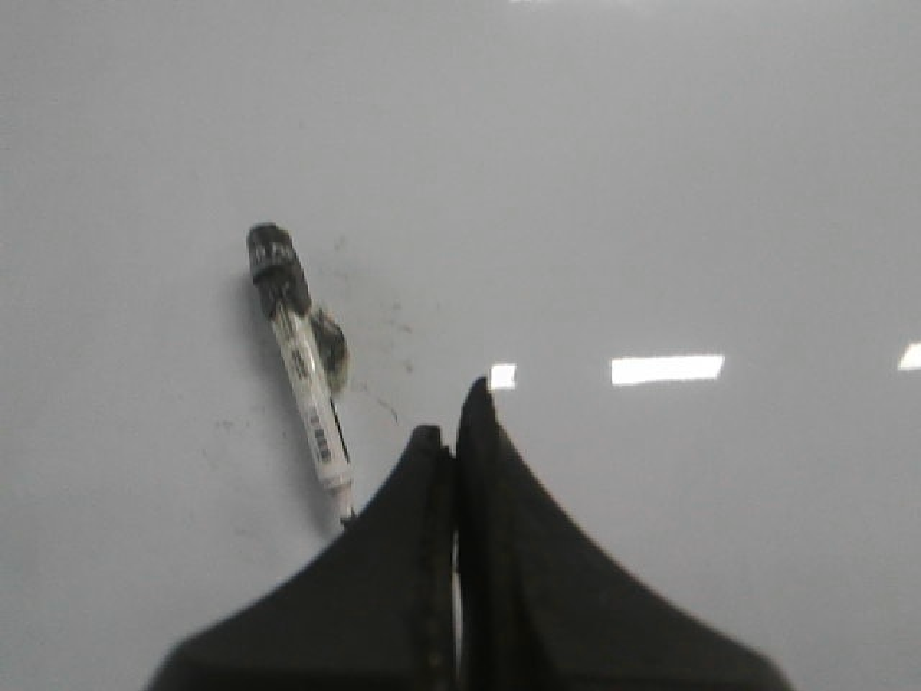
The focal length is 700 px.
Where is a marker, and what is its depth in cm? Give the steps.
Pixel: (277, 269)
Endpoints: (261, 225), (352, 500)
Size in the image = sqrt((352 - 261)**2 + (500 - 225)**2) = 290 px
Physical size ~ 12.8 cm
Distance = focal length * physical size / size in the image = 700 * 12.8 / 290 = 30.9 cm
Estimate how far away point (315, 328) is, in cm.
31.9
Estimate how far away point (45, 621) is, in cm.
31.4
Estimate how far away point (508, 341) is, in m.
0.339
